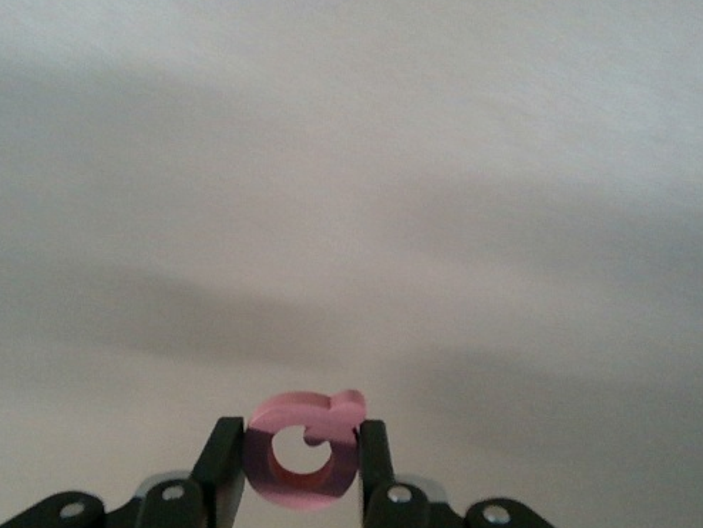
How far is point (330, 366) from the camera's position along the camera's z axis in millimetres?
251

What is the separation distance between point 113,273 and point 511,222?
173mm

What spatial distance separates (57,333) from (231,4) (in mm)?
164

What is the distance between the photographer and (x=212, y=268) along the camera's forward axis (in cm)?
23.9

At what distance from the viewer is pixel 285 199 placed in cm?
23.0

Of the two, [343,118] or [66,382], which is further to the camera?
[66,382]

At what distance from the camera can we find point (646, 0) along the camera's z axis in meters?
0.207

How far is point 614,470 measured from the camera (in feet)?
0.868

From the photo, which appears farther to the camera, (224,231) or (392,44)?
(224,231)

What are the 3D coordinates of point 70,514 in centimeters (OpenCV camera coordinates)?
(-5.5, 4.9, 10.5)

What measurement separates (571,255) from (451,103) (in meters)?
0.082

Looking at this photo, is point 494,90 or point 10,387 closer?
point 494,90

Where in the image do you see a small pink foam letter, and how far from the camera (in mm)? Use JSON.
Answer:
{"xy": [298, 414], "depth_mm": 149}

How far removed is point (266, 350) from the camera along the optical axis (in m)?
0.249

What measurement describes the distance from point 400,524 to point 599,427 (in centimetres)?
18.6

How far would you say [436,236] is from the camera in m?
0.233

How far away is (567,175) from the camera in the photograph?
225 millimetres

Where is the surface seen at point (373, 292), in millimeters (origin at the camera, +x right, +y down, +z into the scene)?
(9, 12, 240)
